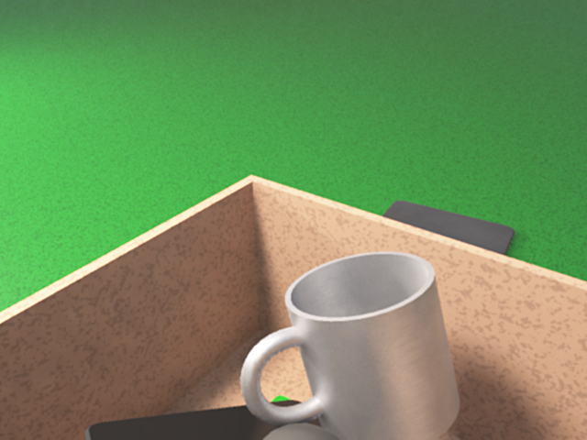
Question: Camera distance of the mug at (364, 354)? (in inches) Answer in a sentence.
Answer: It's roughly 9.1 in from the lens.

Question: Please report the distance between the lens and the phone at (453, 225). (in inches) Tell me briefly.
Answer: About 26.2 in.

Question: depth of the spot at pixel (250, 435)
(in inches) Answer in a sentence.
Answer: That's 11.3 in.

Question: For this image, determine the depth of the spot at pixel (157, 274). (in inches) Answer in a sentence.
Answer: I'd estimate 13.9 in.

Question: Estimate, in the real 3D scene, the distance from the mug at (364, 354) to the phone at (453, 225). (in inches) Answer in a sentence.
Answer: It's about 18.6 in.

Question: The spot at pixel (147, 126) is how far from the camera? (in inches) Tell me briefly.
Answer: 40.8 in.

